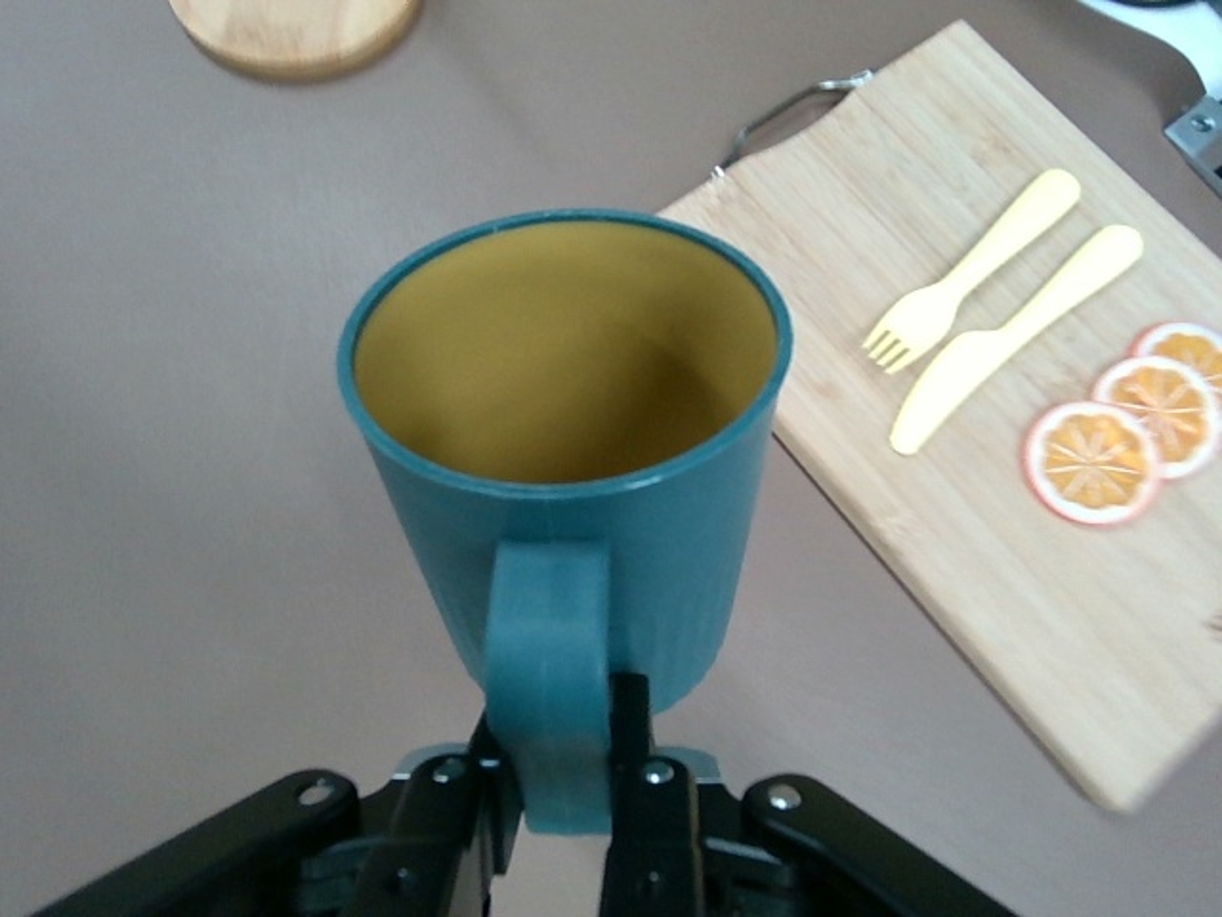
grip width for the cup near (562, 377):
2.7 inches.
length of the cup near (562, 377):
4.3 inches.
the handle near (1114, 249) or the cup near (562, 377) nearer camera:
The cup.
